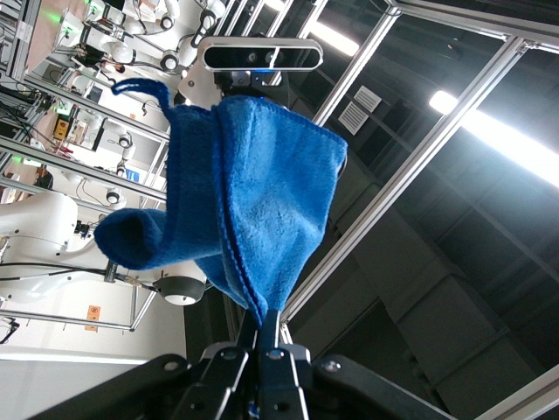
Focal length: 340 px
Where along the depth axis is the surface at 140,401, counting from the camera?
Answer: 0.097 m
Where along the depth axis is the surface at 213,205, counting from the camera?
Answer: 0.158 m
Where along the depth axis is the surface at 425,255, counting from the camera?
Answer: 2.411 m
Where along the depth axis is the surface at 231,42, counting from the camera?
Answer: 0.305 m
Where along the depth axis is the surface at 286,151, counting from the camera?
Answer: 0.184 m
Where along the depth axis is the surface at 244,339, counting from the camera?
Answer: 0.132 m
